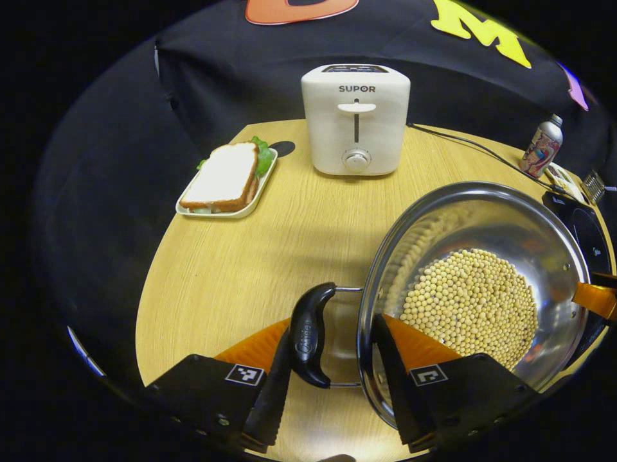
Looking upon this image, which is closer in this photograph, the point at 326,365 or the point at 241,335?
the point at 326,365

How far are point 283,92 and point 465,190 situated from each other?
48.7cm

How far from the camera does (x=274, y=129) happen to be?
40.2cm

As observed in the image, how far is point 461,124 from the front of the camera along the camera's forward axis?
37.3 centimetres

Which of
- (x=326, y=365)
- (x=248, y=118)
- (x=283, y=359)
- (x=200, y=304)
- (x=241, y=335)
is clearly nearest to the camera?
(x=283, y=359)

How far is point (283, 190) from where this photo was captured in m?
0.274

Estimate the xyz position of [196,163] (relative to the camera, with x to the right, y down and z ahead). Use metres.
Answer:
(-0.353, -0.229, 0.534)

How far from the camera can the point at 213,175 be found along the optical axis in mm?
261

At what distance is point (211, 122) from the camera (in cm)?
47.4

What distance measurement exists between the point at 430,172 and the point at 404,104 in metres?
0.140

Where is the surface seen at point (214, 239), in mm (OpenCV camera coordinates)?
(-121, 11, 245)

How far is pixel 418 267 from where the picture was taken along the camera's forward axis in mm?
176

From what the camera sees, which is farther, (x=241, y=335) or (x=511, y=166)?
(x=511, y=166)

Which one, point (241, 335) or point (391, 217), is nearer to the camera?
point (241, 335)

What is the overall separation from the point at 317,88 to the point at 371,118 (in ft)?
0.226

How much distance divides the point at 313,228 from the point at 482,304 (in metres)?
0.210

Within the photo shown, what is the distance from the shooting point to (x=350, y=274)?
19.2 centimetres

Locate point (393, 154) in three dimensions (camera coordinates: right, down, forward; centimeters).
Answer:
(10.3, -11.1, 22.6)

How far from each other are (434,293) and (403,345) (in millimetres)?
103

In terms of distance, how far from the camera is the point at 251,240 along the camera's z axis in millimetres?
234

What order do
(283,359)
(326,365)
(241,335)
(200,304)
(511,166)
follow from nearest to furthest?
1. (283,359)
2. (326,365)
3. (241,335)
4. (200,304)
5. (511,166)

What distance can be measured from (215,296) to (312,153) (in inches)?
9.03

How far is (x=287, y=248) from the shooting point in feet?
0.723
